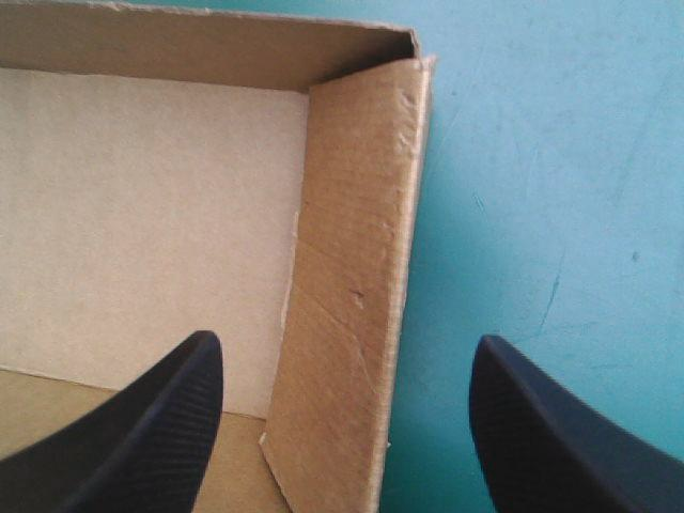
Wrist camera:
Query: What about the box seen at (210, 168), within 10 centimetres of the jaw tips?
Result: no
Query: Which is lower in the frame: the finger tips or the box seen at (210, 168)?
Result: the finger tips
